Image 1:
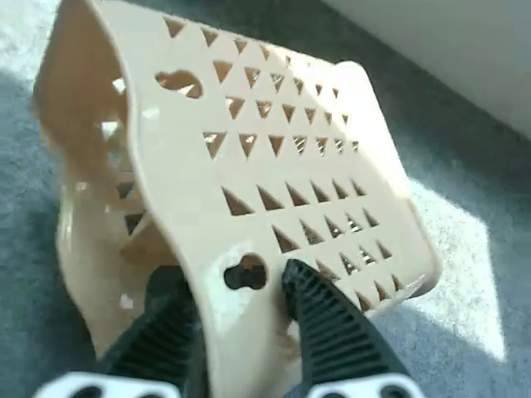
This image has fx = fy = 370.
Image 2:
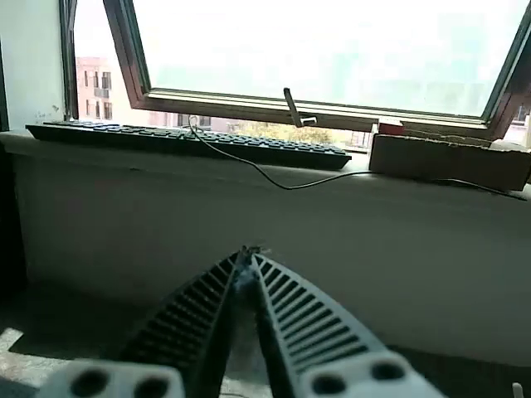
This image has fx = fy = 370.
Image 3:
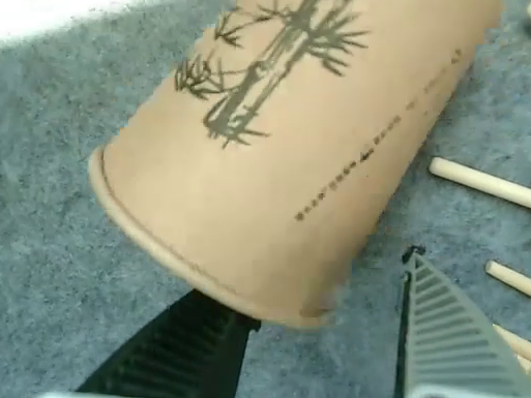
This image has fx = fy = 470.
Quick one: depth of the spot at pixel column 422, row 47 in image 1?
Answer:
14.4 in
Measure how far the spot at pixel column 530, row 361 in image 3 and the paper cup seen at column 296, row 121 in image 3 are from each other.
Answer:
5.2 in
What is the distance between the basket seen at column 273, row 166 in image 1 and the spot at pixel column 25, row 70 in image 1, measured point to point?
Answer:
7.0 in
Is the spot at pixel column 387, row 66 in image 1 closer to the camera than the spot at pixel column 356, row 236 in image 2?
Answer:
yep
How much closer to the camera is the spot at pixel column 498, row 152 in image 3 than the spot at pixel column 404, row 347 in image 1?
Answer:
4.3 in
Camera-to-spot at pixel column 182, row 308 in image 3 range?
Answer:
4.3 in
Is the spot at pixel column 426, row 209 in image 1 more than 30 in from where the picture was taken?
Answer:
nope
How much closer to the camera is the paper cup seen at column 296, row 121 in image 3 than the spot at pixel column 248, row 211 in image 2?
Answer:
18.1 in
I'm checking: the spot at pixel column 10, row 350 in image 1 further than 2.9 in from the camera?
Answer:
yep
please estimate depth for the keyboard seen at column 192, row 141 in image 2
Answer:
21.2 in
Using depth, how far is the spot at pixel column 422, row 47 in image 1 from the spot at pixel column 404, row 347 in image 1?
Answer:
10.9 in
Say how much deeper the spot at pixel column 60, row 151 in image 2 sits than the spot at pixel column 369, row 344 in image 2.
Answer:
18.8 in
